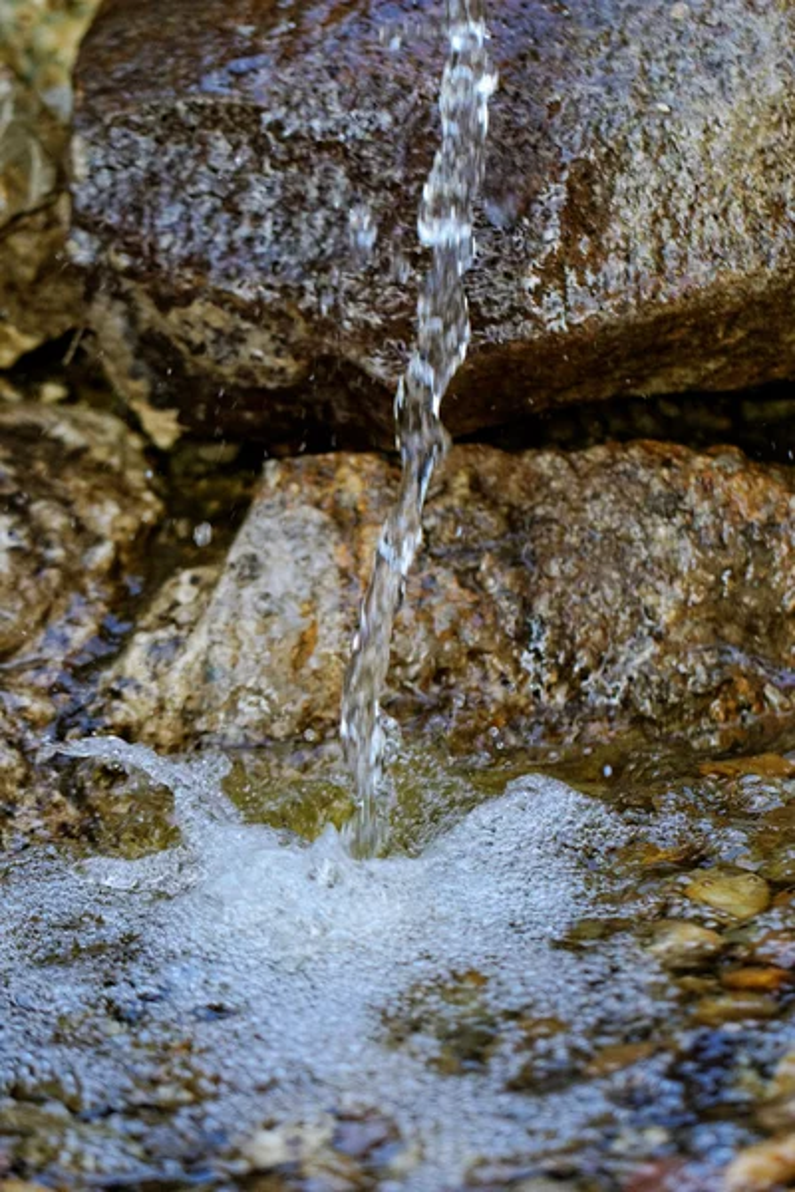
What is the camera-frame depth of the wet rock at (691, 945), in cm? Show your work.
Opposite edges: (651, 945), (723, 945)
Real size parallel to the image plane ≈ 2.8 cm
Size in the image = 723 − 651 = 72 px
Focal length ≈ 2900 px
Distance = focal length × real size / size in the image = 2900 × 2.8 / 72 = 112.8 cm
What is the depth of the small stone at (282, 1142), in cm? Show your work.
Opposite edges: (241, 1153), (332, 1135)
Real size parallel to the image plane ≈ 3.4 cm
Size in the image = √((332 − 241)² + (1153 − 1135)²) = 93 px
Distance = focal length × real size / size in the image = 2900 × 3.4 / 93 = 106.0 cm
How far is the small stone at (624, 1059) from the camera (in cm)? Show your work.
Opposite edges: (585, 1069), (655, 1044)
Real size parallel to the image plane ≈ 2.7 cm
Size in the image = √((655 − 585)² + (1069 − 1044)²) = 74 px
Distance = focal length × real size / size in the image = 2900 × 2.7 / 74 = 105.8 cm
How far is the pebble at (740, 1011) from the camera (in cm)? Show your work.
Opposite edges: (691, 1013), (778, 1003)
Real size parallel to the image plane ≈ 3.3 cm
Size in the image = √((778 − 691)² + (1013 − 1003)²) = 88 px
Distance = focal length × real size / size in the image = 2900 × 3.3 / 88 = 108.8 cm
